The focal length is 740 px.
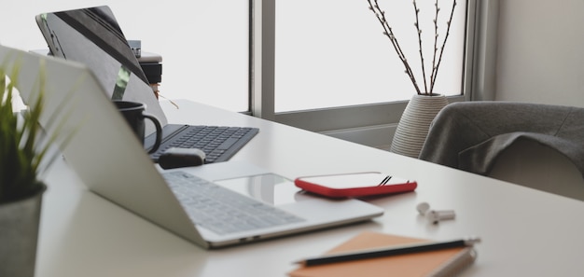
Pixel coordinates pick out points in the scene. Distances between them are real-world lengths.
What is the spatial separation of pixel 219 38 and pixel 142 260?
206 cm

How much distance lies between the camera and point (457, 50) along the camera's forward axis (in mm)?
3510

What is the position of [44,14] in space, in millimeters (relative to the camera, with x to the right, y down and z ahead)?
(-468, -234, 1389)

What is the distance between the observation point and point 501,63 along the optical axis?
3.52 meters

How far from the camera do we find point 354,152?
1321 mm

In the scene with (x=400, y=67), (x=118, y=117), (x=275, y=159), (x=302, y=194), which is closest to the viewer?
(x=118, y=117)

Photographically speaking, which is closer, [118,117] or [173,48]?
[118,117]

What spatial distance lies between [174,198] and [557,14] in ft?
9.37

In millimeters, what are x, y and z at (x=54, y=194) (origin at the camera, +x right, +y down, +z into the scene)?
(-326, 77, 1009)

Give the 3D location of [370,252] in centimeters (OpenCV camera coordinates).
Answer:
(8, 12, 75)

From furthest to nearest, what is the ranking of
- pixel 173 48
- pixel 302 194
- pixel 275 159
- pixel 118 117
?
pixel 173 48
pixel 275 159
pixel 302 194
pixel 118 117

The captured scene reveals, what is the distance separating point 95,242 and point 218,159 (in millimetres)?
440

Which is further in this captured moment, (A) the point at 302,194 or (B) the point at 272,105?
(B) the point at 272,105

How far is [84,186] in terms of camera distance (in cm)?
105

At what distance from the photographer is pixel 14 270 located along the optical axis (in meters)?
0.58

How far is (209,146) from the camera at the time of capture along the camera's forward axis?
1.34 meters

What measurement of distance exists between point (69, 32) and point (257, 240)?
0.78 meters

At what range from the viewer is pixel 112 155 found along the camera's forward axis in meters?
0.80

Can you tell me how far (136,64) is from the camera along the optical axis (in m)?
1.59

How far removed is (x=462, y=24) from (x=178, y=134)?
7.66 feet

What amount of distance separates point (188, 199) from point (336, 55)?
7.15 feet

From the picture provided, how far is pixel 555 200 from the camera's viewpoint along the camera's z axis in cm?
102
